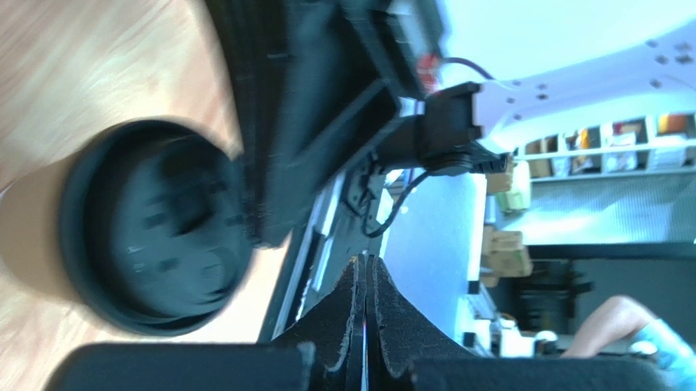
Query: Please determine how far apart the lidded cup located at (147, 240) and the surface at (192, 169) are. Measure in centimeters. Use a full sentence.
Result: The distance from the lidded cup located at (147, 240) to the surface at (192, 169) is 3 centimeters.
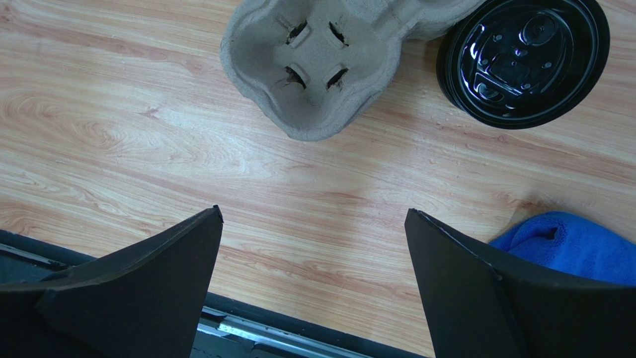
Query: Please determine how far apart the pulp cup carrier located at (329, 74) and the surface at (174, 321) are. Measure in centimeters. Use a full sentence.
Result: The distance from the pulp cup carrier located at (329, 74) to the surface at (174, 321) is 20 centimeters.
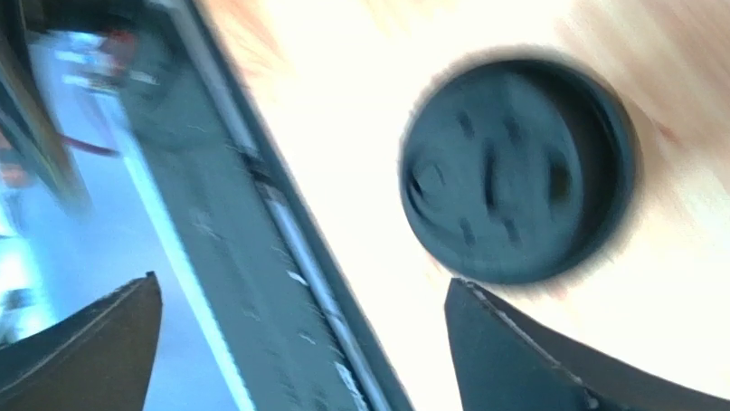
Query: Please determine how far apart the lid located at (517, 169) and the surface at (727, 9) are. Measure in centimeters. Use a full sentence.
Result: The distance from the lid located at (517, 169) to the surface at (727, 9) is 13 centimeters.
